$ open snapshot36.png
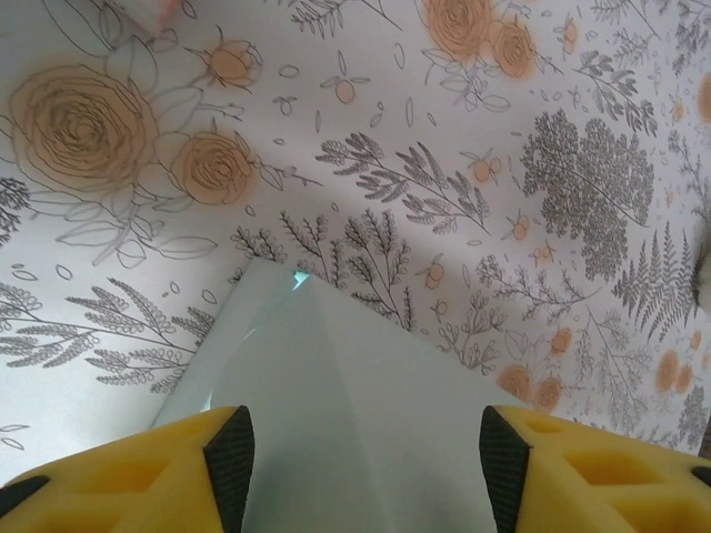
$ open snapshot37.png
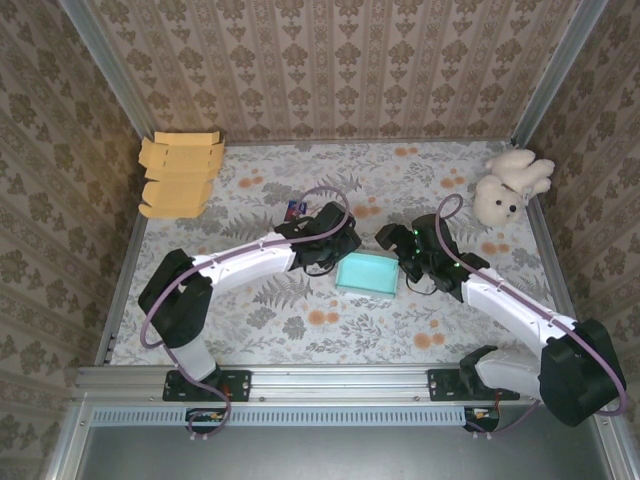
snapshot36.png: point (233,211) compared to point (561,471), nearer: point (561,471)
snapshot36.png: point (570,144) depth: 0.268 m
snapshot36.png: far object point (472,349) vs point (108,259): point (472,349)
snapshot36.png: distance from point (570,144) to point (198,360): 0.246 m
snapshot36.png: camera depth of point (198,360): 0.163 m
